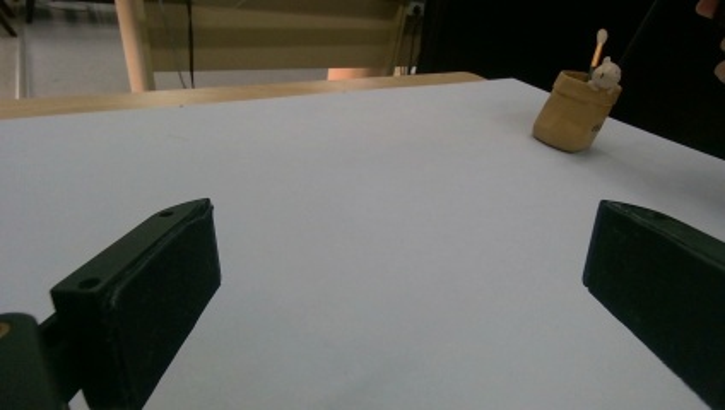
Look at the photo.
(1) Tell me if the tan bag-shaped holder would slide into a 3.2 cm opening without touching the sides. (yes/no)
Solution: no
